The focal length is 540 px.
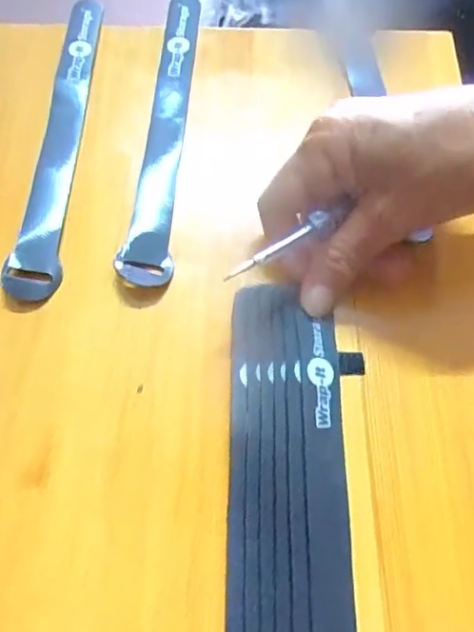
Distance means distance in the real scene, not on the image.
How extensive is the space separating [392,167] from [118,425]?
15.8cm

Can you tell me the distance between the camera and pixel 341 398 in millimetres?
245

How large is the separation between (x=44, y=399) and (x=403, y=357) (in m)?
0.17

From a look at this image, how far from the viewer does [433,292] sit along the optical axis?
26.7 cm

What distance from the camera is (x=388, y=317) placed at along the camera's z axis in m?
0.26

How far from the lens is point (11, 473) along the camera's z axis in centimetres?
22.7

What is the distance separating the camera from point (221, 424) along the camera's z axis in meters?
0.24

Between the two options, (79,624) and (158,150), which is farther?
(158,150)

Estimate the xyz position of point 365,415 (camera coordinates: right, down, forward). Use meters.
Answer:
(0.057, 0.044, 0.243)

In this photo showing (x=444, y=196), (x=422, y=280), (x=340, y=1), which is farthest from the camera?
(x=340, y=1)

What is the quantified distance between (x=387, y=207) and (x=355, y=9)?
0.72 m

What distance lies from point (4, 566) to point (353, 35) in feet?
2.90

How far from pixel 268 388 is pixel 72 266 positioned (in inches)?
4.42

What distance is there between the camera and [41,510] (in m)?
0.22

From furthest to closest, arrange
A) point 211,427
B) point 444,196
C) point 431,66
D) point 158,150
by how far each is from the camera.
point 431,66
point 158,150
point 211,427
point 444,196

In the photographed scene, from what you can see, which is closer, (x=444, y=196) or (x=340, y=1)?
(x=444, y=196)

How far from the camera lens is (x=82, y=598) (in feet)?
0.70

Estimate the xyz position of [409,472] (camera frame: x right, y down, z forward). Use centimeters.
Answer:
(7.4, 6.7, 23.6)

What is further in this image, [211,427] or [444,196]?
[211,427]

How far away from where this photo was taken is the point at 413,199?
214 mm

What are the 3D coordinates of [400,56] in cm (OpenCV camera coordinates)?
(10.5, -16.6, 33.7)

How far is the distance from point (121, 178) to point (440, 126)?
166mm

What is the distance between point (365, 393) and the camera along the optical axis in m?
0.25
